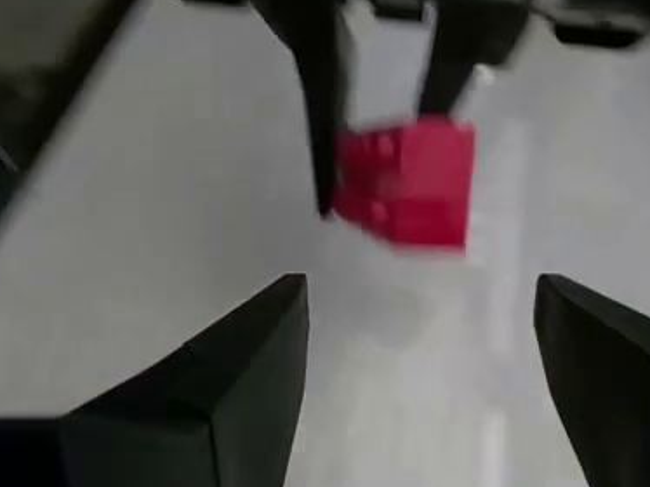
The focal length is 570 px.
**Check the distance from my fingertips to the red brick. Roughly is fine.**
Approx. 2 in.

